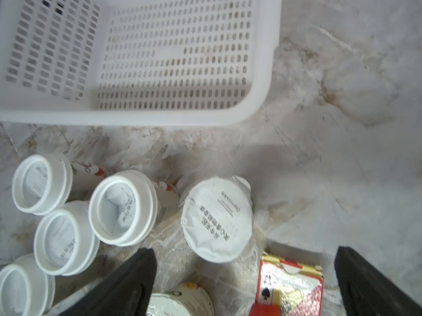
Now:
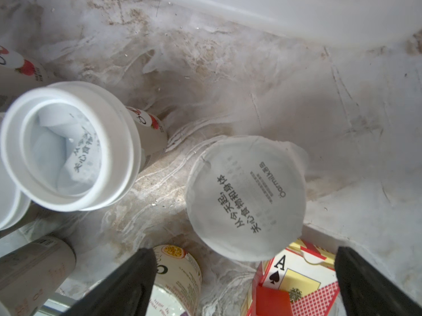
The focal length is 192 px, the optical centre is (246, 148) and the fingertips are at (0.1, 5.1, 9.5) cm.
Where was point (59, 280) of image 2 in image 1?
out of view
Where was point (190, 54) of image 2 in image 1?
[188, 141]
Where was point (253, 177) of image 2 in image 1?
[219, 202]
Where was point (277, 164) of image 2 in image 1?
[230, 190]
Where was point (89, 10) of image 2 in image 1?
[133, 132]
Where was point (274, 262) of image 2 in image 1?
[262, 279]
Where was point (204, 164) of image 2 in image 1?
[190, 200]
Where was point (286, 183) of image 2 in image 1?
[239, 201]
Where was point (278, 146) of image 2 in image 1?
[228, 179]
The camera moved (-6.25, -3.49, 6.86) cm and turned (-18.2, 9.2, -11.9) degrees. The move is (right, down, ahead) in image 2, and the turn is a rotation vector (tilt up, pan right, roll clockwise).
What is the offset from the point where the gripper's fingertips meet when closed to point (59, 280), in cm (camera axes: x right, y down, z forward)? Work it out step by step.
In image 1: out of view, so can't triangulate
Estimated depth ≈ 18.4 cm
Right of the camera ≈ -18.0 cm
Down from the camera ≈ 11.8 cm
Offset = (right, down, depth) - fingertips = (-18.0, 11.8, 18.4) - (0.1, 5.1, 9.5) = (-18.1, 6.7, 8.9) cm
Between the fingers? no
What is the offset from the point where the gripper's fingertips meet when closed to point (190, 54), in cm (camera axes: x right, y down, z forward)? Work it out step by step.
In image 1: (188, 141)
Lens distortion: small
With the camera's turn undone = (188, 141) rotated by (18.2, -9.2, 11.9) degrees = (156, 57)
Disparity in x = 156 - 190 = -34 px
Pixels from centre = 156 - 246 = -90 px
Depth = (focal length × move right - pixels from centre × move ahead) / disparity = (192 × (-6.25) - (-90) × 6.86) / (-34) = (-1200 - (-617.4)) / (-34) = -582.6 / (-34) = 17.1 cm
Right of the camera ≈ -5.0 cm
Down from the camera ≈ -7.9 cm
Offset = (right, down, depth) - fingertips = (-5.0, -7.9, 17.1) - (0.1, 5.1, 9.5) = (-5.1, -13.0, 7.6) cm
Between the fingers? no
